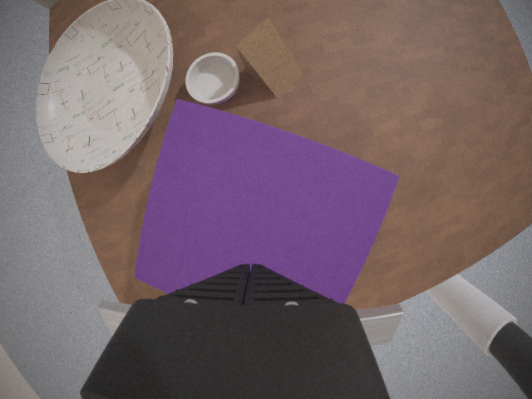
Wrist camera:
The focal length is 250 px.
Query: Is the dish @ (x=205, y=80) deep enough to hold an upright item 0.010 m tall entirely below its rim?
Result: Yes
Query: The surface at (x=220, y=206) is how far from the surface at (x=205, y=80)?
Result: Around 0.160 m
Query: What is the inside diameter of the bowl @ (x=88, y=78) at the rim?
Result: Around 0.211 m
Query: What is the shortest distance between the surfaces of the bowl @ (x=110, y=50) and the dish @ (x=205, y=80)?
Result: Around 0.018 m
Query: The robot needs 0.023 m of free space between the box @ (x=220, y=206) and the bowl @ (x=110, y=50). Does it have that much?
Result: Yes
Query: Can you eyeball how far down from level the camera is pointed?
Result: Around 81°
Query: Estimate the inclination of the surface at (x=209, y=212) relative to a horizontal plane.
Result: Around 0°
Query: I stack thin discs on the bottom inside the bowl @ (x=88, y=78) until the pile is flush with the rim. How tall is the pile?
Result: Around 0.049 m
